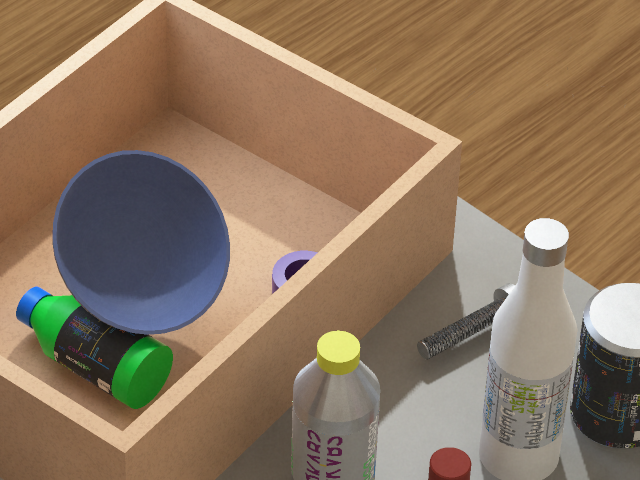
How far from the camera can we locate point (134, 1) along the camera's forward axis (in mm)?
3431

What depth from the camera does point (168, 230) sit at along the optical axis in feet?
6.322

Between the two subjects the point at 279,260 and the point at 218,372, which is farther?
the point at 279,260

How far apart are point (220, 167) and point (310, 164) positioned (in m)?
0.080

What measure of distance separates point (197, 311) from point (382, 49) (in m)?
1.533

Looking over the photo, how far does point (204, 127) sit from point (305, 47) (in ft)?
4.188

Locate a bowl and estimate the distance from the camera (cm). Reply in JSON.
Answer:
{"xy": [141, 242], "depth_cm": 191.9}

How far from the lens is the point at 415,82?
3327 mm

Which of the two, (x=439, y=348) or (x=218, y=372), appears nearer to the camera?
(x=218, y=372)

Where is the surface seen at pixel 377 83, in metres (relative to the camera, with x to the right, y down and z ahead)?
(0.076, -0.208, 3.324)

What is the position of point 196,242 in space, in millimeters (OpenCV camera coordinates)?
(-95, 2, 1921)

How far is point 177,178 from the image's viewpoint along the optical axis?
75.18 inches

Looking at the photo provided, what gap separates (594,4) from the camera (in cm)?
345.1

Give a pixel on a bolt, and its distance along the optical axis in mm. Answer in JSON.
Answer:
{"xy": [463, 326], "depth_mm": 1929}

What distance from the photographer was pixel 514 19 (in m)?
3.424

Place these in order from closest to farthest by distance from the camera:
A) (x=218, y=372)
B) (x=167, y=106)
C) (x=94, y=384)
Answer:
(x=218, y=372), (x=94, y=384), (x=167, y=106)

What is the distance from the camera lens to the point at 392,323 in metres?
1.959

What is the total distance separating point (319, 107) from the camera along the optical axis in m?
1.996

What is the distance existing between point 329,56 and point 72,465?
65.40 inches
